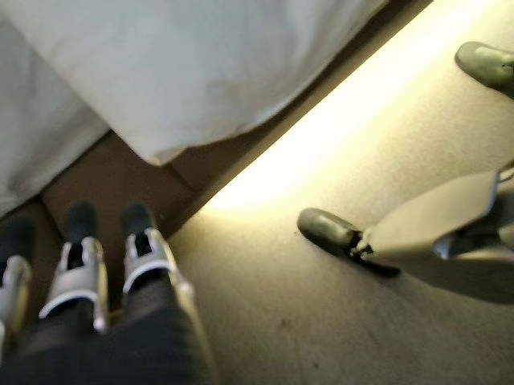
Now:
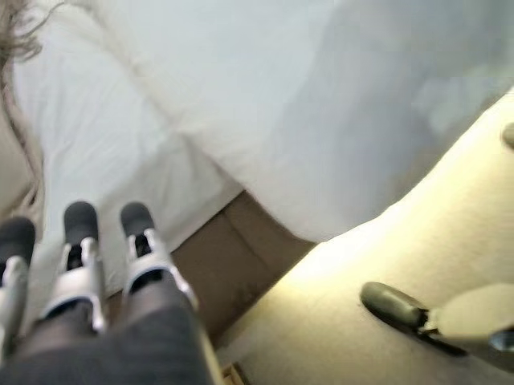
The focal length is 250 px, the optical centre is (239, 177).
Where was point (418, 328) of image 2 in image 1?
[350, 249]
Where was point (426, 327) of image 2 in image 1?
[358, 247]
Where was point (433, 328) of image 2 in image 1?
[366, 246]
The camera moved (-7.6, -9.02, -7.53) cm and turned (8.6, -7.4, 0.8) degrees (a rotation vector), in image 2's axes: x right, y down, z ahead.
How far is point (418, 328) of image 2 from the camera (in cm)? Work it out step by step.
Match in image 1: (350, 249)
Lens distortion: too large to triangulate
Estimated depth ≈ 50.6 cm
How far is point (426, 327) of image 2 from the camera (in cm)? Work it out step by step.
Match in image 1: (358, 247)
Lens distortion: too large to triangulate
Estimated depth ≈ 49.5 cm
